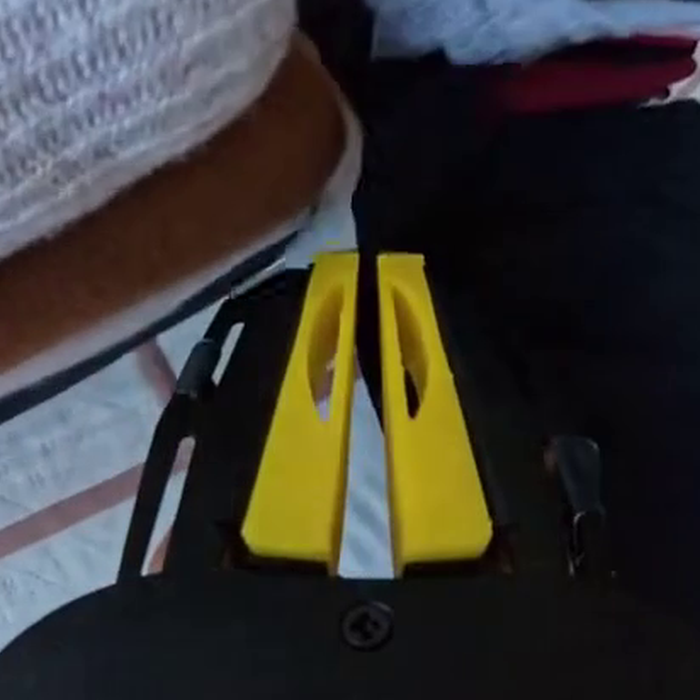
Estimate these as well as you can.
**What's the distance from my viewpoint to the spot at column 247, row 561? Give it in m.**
about 0.068 m

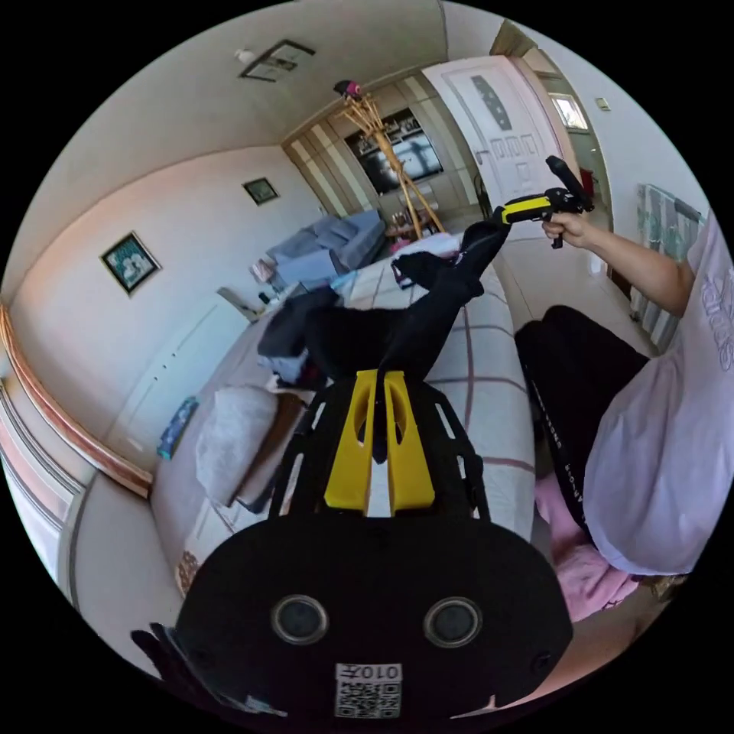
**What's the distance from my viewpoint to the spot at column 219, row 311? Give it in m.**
about 1.859 m

